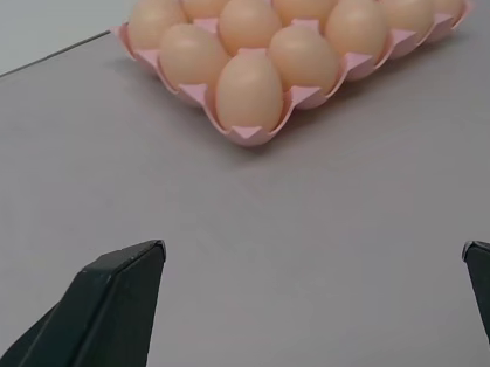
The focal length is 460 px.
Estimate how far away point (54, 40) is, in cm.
33.5
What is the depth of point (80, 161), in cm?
26.3
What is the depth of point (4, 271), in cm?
21.8
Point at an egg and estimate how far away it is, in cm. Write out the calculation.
Location: (249, 94)
Endpoints: (215, 91), (282, 91)
Span in pixels = 282 - 215 = 67 px
True span: about 3.7 cm
Distance from the camera = focal length * true span / span in pixels = 460 * 3.7 / 67 = 25.4 cm
